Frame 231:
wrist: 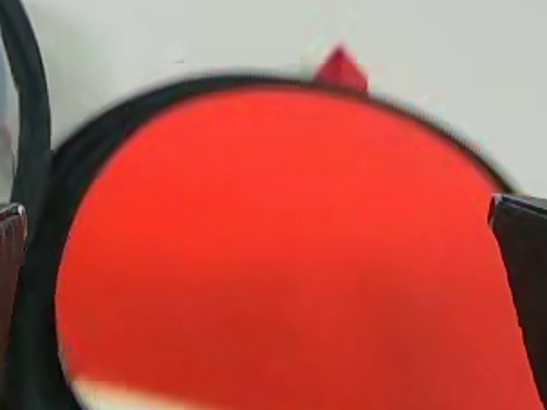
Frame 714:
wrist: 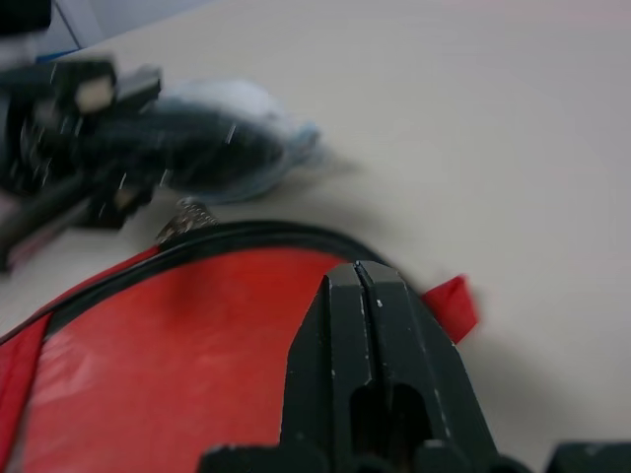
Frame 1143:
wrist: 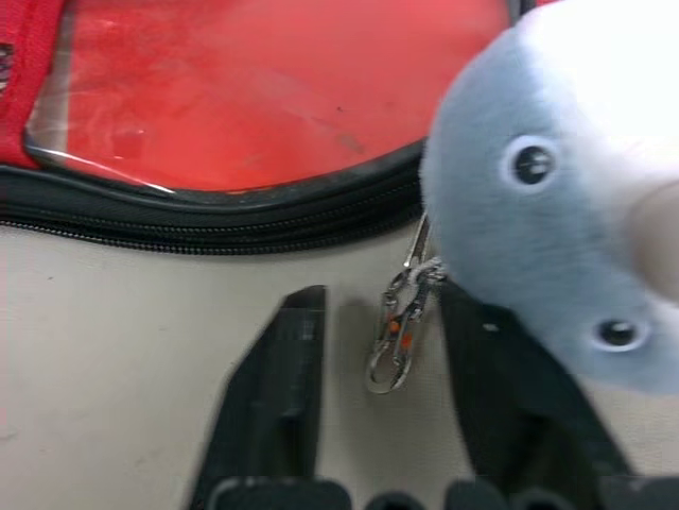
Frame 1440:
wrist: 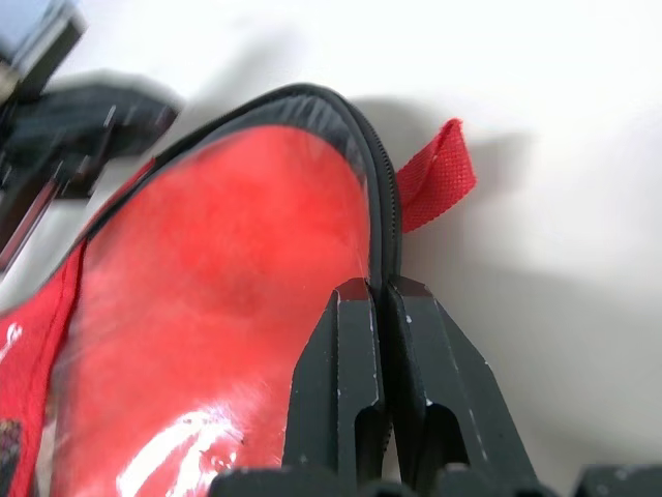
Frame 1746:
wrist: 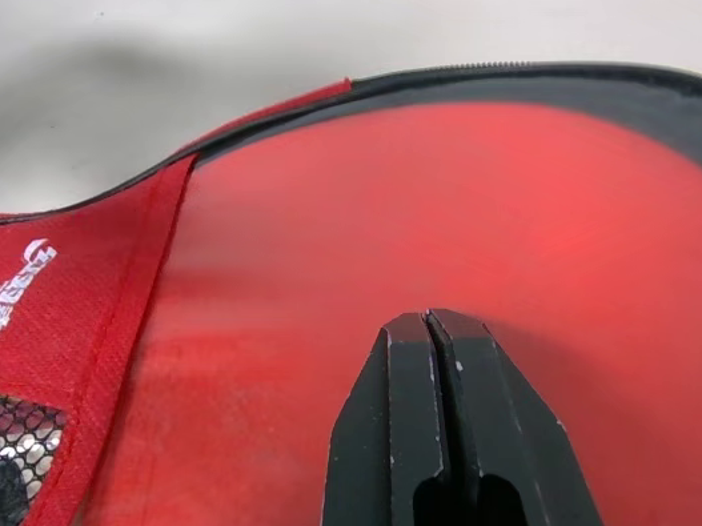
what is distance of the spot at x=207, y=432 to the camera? 106 mm.
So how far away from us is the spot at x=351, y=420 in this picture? 69 mm.
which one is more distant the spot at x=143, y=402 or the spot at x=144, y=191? The spot at x=144, y=191.
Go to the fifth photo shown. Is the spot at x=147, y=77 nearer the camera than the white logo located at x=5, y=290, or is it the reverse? The white logo located at x=5, y=290.
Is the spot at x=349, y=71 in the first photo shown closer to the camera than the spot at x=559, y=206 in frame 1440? Nope.
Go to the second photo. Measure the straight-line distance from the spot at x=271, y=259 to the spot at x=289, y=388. 133 mm.
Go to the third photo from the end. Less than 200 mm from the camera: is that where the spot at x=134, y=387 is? Yep.
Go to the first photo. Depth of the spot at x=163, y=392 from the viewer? 187 mm.
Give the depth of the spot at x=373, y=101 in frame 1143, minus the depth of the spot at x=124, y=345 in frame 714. -39 mm.
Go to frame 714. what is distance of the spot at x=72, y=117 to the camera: 150 mm.
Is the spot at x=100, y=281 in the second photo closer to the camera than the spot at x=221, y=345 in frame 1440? Nope.
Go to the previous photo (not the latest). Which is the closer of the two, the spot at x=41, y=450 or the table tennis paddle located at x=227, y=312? The table tennis paddle located at x=227, y=312.
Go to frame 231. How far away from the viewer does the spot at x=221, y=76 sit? 282 mm.
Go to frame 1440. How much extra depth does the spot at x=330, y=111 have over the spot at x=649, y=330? 31 mm.
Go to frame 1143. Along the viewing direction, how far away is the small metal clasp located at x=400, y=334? 108 mm.
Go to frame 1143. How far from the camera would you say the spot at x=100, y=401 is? 105 mm.
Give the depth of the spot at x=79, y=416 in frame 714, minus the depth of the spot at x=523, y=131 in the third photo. 79 mm.
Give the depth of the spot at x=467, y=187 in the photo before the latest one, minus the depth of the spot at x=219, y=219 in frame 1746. -24 mm.
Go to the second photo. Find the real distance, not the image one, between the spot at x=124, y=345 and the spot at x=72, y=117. 97 mm.
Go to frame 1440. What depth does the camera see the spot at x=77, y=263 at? 195 mm.
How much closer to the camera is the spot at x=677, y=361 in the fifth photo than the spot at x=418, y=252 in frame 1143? 20 mm.
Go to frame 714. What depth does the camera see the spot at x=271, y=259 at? 193 mm.
